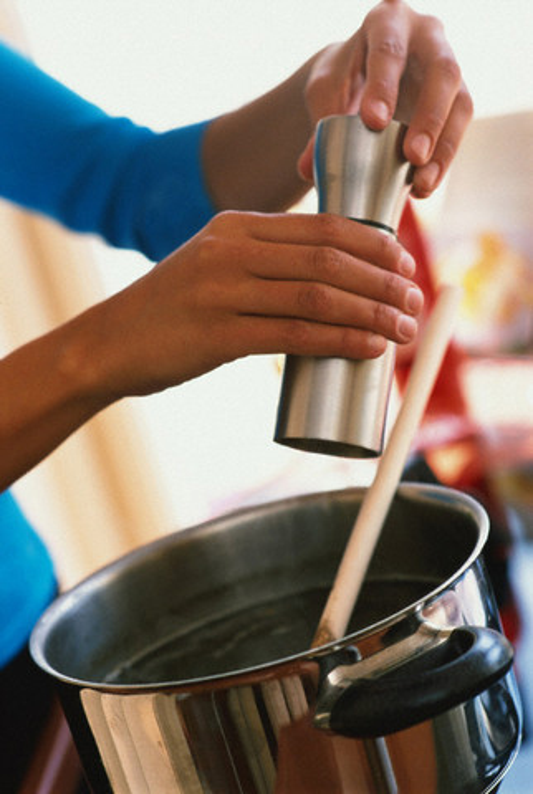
From end to end, how long is the stainless steel pepper grinder at (x=335, y=381)?
(1) 22.9cm
(2) 11.7cm
(3) 32.2cm
(4) 16.4cm
-> 4
What depth does the camera see the wooden spoon handle at (x=389, y=470) at?
(1) 73.8cm
(2) 126.6cm
-> 1
please estimate depth for the stainless steel pepper grinder at (x=335, y=381)
(1) 72.9cm
(2) 39.5cm
(3) 248.2cm
(4) 134.5cm
-> 1
With the gripper opened to 10cm, will the stainless steel pepper grinder at (x=335, y=381) fit between the fingers?
(1) No
(2) Yes
-> 2
